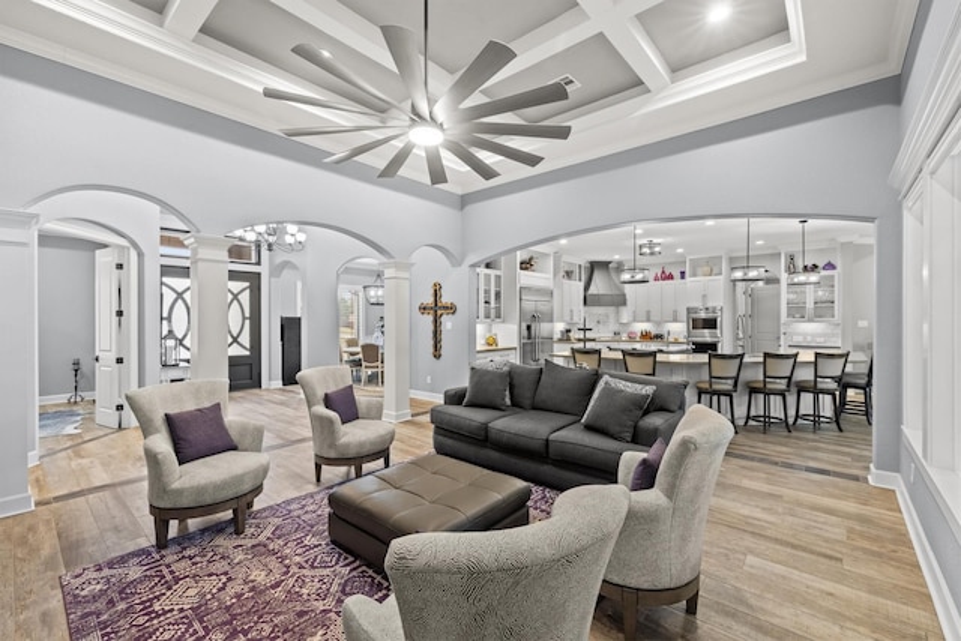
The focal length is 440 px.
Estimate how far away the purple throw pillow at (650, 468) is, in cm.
216.6
